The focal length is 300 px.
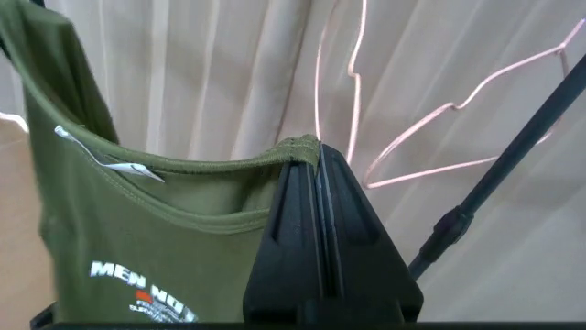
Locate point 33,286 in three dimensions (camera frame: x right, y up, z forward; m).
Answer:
(-0.809, -0.374, 0.904)

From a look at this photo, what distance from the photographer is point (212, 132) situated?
96.7cm

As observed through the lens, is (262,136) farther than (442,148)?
Yes

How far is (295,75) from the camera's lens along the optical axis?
0.778 metres

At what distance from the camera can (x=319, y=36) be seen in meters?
0.705

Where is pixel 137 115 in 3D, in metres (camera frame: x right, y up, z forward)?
(-0.565, 0.181, 1.067)

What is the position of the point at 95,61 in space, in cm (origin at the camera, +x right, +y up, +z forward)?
(-68.7, 36.1, 101.3)

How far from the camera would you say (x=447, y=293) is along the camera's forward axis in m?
0.887

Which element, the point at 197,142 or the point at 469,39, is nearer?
the point at 469,39

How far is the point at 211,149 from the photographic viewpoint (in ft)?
3.315

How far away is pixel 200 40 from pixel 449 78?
2.094ft

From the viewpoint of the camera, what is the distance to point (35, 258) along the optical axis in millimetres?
970

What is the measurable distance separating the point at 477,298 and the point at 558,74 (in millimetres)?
635

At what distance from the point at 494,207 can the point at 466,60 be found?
1.186 feet

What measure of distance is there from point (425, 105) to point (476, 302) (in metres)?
0.613

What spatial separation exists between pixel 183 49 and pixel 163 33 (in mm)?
76

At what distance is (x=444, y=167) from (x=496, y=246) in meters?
0.256

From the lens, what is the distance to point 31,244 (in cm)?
100.4

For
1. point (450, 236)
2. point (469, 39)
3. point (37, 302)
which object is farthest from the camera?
point (37, 302)

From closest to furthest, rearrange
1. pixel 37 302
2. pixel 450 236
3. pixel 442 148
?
pixel 450 236
pixel 442 148
pixel 37 302

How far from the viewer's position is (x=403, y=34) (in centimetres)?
62.9

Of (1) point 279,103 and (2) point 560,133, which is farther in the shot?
(1) point 279,103

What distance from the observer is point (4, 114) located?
1.432 metres
